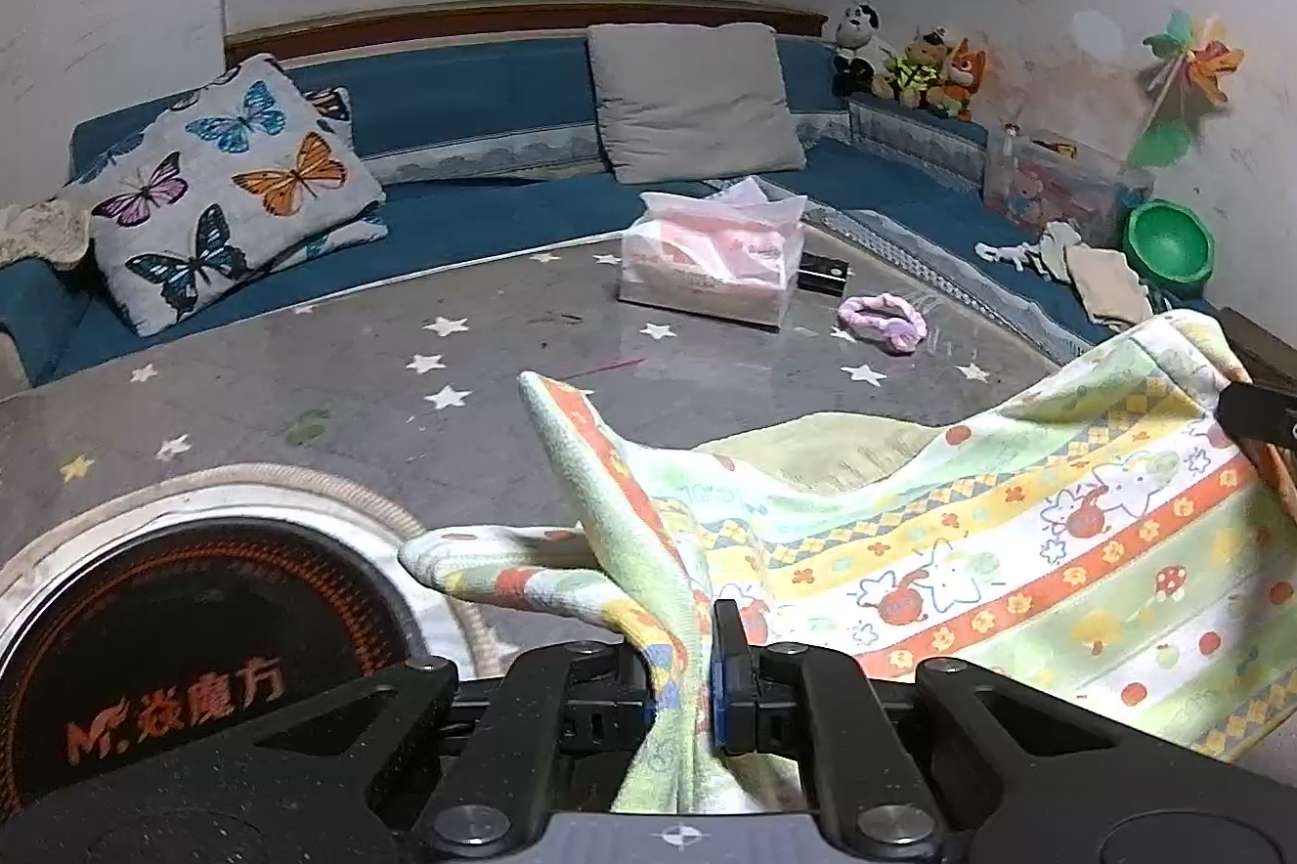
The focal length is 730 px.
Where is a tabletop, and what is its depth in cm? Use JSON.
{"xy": [336, 377], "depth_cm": 42.7}
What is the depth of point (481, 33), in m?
1.915
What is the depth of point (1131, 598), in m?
0.208
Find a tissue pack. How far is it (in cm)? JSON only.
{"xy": [711, 260], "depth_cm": 49.5}
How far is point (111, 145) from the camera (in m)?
1.185
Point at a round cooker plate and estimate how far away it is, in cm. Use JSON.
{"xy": [181, 651], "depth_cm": 25.6}
